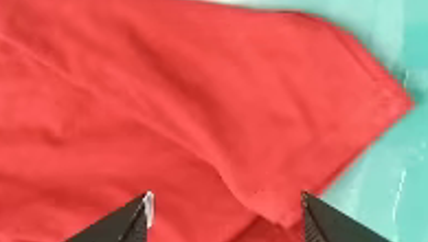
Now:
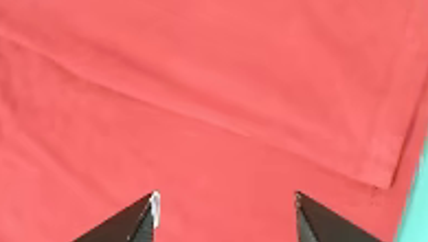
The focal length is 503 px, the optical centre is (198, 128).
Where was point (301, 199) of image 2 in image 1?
on the gripper
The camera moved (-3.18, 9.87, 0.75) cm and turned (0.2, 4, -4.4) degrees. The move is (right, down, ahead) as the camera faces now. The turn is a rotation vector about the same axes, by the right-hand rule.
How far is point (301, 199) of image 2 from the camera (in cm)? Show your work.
Same point in image 1: it moves with the camera, so can't triangulate
Depth by eye: about 15.8 cm
